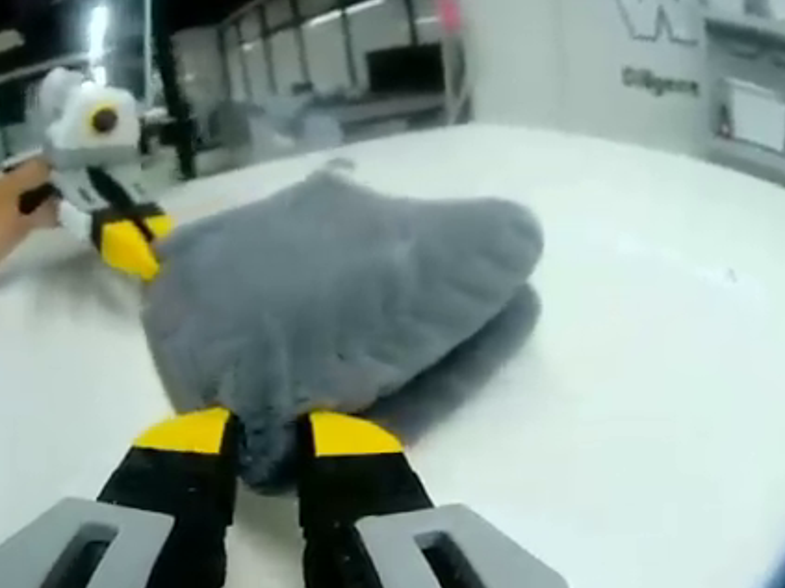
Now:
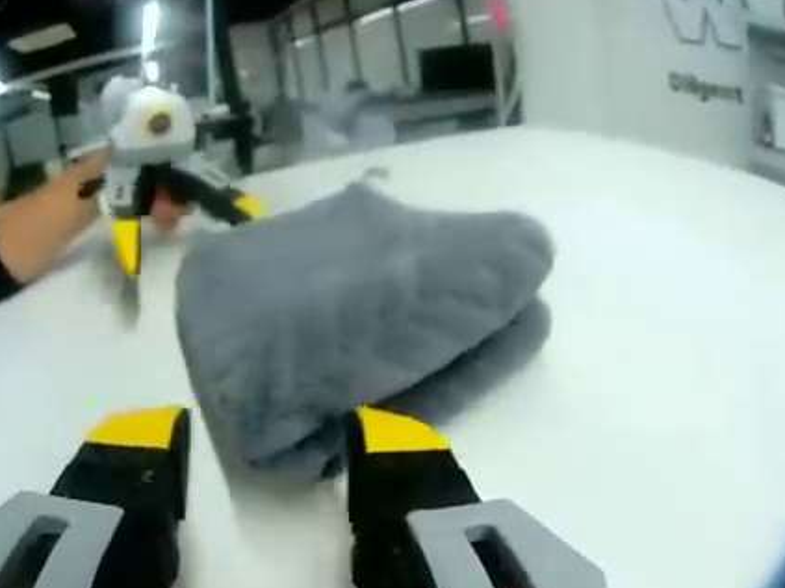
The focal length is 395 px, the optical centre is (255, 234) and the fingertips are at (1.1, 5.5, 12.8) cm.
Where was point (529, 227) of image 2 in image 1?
[519, 214]
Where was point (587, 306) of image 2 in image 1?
[572, 300]
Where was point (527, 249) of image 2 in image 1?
[519, 236]
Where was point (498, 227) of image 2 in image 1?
[488, 214]
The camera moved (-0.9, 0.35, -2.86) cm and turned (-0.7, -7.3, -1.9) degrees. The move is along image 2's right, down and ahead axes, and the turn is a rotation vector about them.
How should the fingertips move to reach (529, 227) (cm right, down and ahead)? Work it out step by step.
Match in image 1: (519, 214)
Lens distortion: too large to triangulate
Depth by eye ≈ 13.9 cm
Right of the camera ≈ 11.7 cm
Down from the camera ≈ -0.3 cm
From the fingertips = (right, down, depth) − fingertips = (11.7, -0.3, 13.9) − (1.1, 5.5, 12.8) = (10.6, -5.8, 1.1) cm
If I closed now, would that point be between the fingertips? no
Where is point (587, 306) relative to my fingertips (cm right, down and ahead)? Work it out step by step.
Match in image 1: (572, 300)
Lens distortion: too large to triangulate
Depth by eye ≈ 18.5 cm
Right of the camera ≈ 21.5 cm
Down from the camera ≈ 4.7 cm
From the fingertips = (right, down, depth) − fingertips = (21.5, 4.7, 18.5) − (1.1, 5.5, 12.8) = (20.4, -0.8, 5.7) cm
If I closed now, would that point be between the fingertips? no
